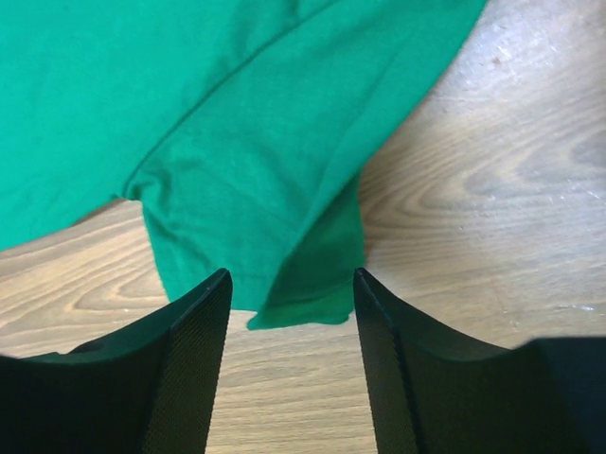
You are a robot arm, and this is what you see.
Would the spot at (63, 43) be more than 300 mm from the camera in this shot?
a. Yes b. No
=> b.
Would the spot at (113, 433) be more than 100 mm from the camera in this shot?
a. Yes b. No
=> b.
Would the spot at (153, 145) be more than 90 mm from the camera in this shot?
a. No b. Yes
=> b.
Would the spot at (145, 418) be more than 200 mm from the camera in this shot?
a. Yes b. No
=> b.
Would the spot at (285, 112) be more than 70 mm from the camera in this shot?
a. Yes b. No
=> a.
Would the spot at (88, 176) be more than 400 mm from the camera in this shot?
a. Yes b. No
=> b.
